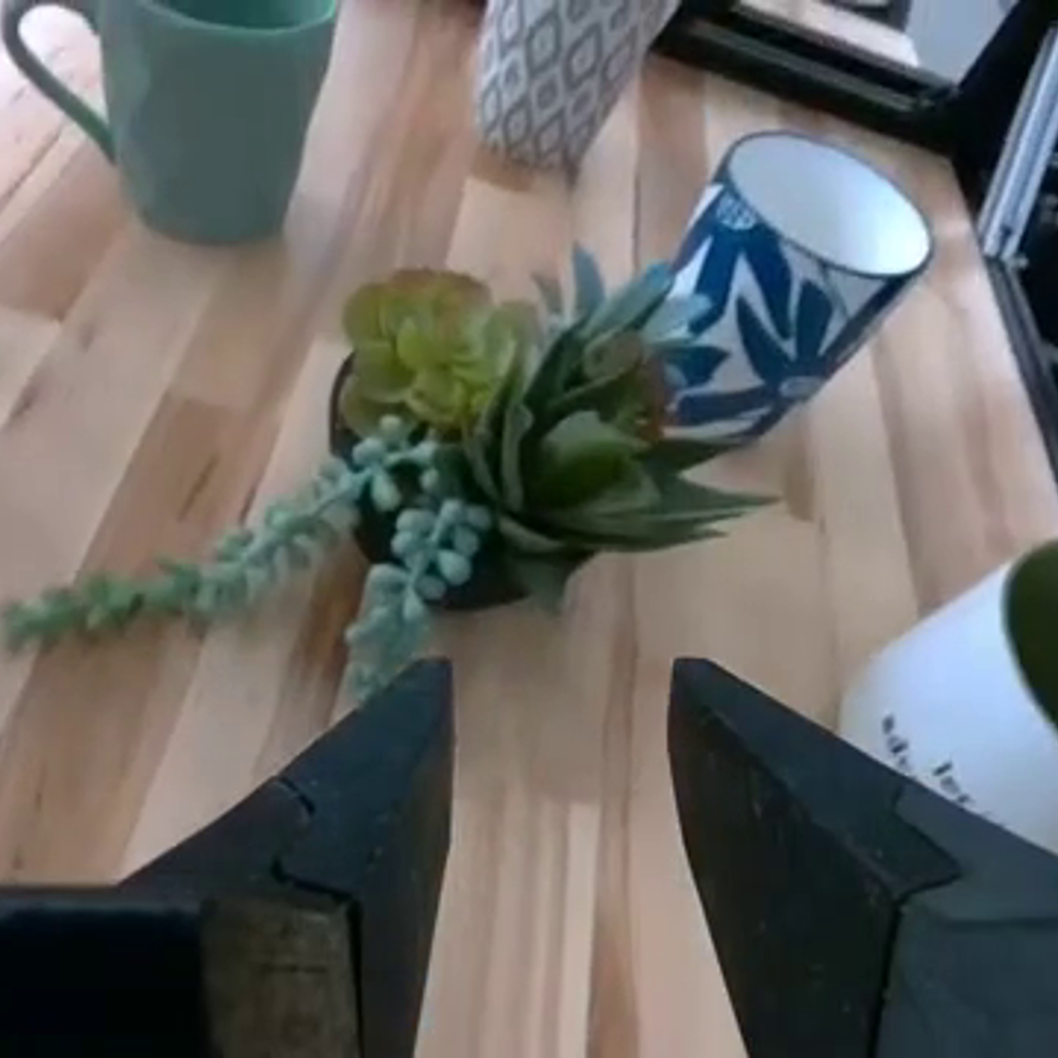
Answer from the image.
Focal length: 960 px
Determine whether the plant at column 439, row 339 is narrower than 9 cm.
Answer: Yes.
